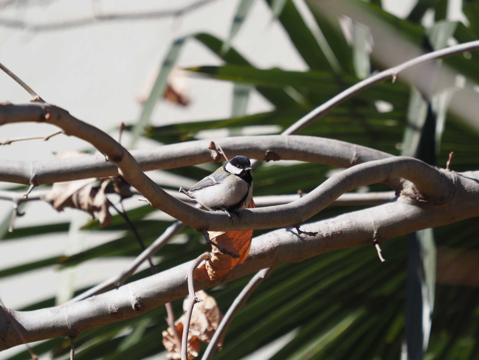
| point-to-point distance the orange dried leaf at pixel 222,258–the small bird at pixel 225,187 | 0.118 metres |
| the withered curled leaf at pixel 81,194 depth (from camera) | 0.909 metres |
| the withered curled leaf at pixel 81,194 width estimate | 0.082 metres |
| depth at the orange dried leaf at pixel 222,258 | 0.772 metres |
